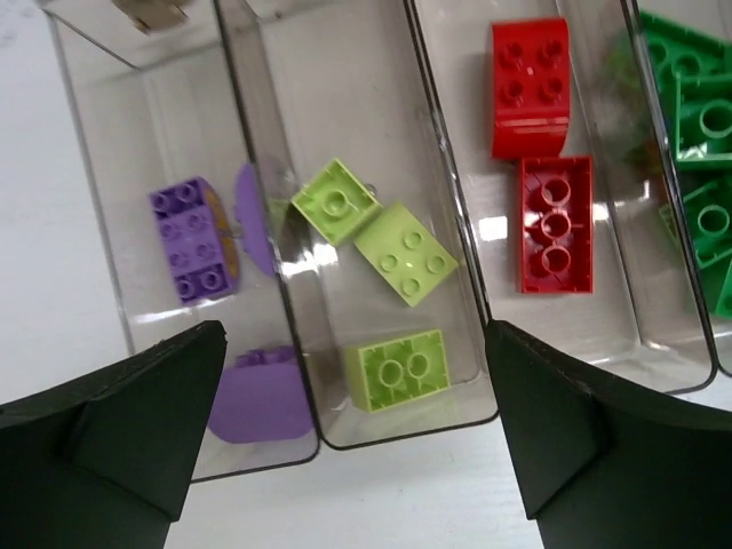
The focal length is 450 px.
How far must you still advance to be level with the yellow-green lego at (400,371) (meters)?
0.021 m
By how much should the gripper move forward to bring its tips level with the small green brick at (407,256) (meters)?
0.065 m
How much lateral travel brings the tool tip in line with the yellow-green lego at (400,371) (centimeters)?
2.1 cm right
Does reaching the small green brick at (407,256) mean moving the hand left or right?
right
